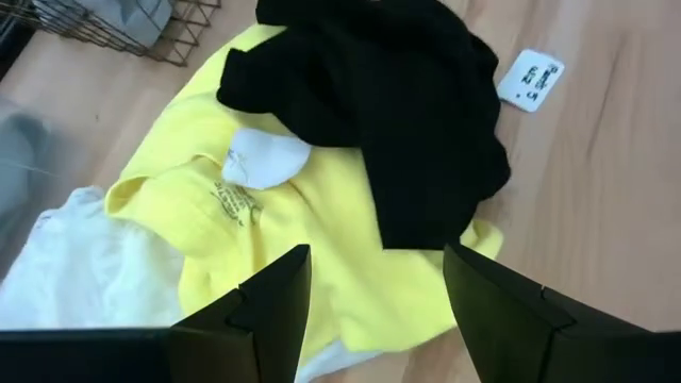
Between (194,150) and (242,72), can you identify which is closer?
(242,72)

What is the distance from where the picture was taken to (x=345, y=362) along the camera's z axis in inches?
8.48

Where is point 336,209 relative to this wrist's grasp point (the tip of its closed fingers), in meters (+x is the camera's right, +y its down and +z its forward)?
(-0.013, -0.012, 0.075)

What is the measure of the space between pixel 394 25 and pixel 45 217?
12.08 inches

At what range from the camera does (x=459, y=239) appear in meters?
0.187

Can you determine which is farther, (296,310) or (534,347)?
(296,310)

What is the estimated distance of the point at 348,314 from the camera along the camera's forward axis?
0.171 meters

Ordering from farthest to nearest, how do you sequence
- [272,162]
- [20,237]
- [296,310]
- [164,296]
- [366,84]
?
[20,237] → [164,296] → [272,162] → [366,84] → [296,310]

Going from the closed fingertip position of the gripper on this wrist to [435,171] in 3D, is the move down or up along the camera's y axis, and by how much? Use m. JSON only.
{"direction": "up", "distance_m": 0.031}

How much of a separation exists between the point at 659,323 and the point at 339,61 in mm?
243

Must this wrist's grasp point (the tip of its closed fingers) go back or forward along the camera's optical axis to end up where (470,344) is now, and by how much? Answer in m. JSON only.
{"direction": "back", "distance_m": 0.021}

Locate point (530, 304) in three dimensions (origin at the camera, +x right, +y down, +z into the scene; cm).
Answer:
(3.6, 2.1, 6.6)

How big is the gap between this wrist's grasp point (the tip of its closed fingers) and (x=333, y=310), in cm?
7.7

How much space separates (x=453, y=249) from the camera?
0.328 ft

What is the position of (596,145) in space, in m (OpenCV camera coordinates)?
(0.180, -0.036, 0.243)

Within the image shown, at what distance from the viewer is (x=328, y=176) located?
190 millimetres

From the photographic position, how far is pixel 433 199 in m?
0.176

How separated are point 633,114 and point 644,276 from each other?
114 millimetres

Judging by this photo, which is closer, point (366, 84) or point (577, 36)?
point (366, 84)

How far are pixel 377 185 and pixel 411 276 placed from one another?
5.0 cm

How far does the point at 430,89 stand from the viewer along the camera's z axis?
0.175 meters

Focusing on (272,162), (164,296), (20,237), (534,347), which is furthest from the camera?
(20,237)

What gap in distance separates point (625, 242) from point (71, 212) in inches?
15.16

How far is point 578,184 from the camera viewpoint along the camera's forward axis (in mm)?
238

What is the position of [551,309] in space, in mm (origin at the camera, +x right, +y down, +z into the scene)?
(39, 21, 64)

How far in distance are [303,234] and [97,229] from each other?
157mm

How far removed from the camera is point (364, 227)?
179 millimetres
